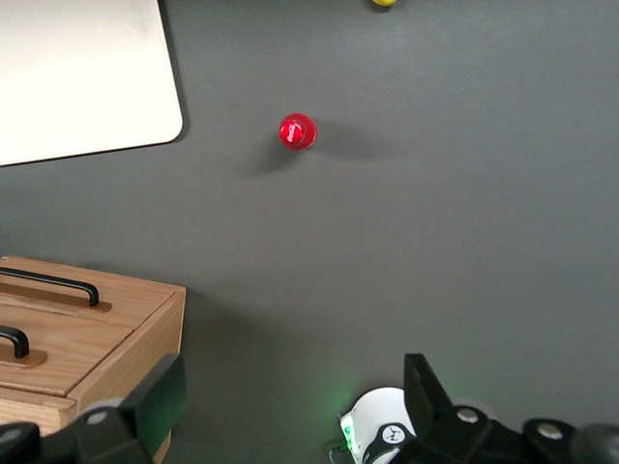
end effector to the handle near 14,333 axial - 10 inches
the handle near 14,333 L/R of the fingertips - left
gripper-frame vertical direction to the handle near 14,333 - down
